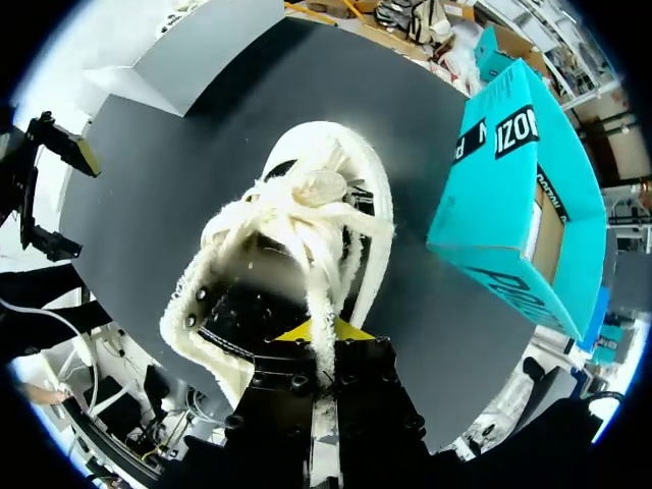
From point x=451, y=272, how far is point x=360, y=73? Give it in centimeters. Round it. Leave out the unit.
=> 32
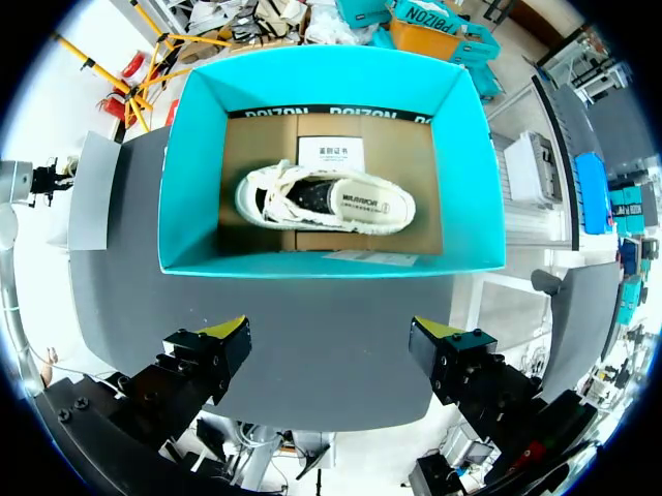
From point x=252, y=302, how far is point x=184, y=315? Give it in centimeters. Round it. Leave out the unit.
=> 16
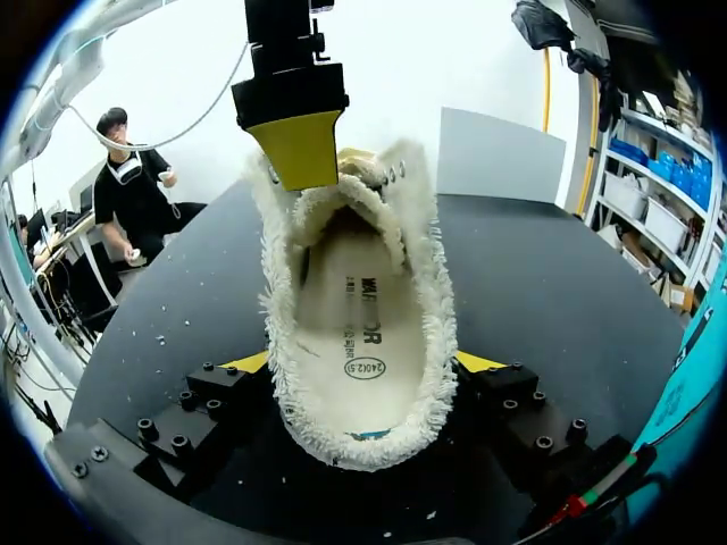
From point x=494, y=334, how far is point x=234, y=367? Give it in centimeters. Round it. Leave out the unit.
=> 14
